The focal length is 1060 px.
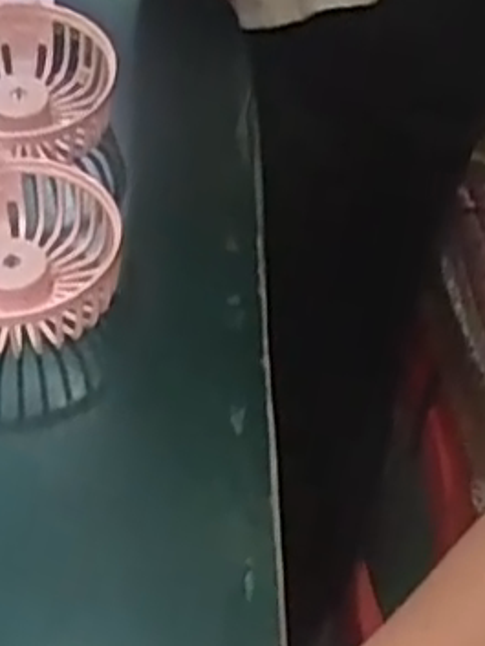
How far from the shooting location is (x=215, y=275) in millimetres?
460

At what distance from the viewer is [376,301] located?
768mm

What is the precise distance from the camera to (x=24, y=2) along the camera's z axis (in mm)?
524

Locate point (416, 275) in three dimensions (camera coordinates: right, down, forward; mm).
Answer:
(117, -31, 752)

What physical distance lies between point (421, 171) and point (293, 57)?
143mm

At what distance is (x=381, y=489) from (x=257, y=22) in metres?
0.46

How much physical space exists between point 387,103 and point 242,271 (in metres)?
0.19

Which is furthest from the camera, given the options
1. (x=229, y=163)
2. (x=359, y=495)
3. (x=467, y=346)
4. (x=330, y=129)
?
(x=359, y=495)

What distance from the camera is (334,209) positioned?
0.69 metres

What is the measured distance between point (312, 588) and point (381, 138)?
0.47m

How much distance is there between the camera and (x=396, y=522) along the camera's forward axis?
0.92m

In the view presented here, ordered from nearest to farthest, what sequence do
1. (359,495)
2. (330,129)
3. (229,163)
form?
(229,163)
(330,129)
(359,495)

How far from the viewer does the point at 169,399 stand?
425mm

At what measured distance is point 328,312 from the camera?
2.544 ft

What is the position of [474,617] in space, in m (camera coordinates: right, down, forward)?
(0.073, 0.093, 0.335)

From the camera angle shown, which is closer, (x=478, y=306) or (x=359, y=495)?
(x=478, y=306)

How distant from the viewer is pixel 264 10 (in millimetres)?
551

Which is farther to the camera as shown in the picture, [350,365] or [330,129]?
[350,365]

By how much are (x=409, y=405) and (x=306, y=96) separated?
1.081 ft

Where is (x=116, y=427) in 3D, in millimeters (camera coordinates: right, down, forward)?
(-49, 41, 415)

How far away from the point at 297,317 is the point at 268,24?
0.27 m

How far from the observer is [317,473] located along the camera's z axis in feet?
2.92

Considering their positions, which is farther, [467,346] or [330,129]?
[467,346]
